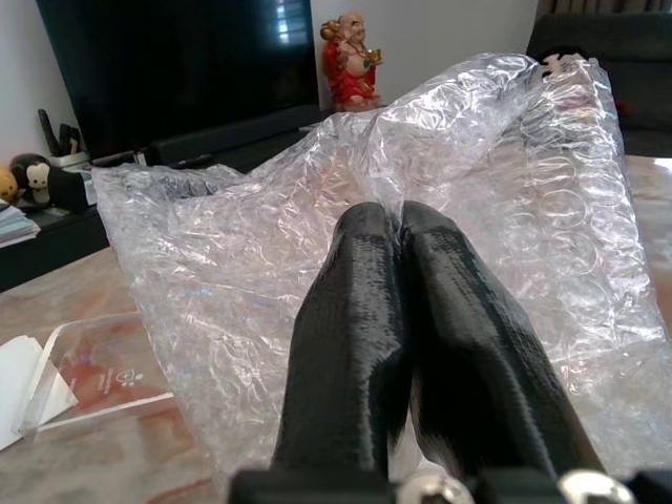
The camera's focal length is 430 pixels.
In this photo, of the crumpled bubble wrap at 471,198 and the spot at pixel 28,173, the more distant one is the spot at pixel 28,173.
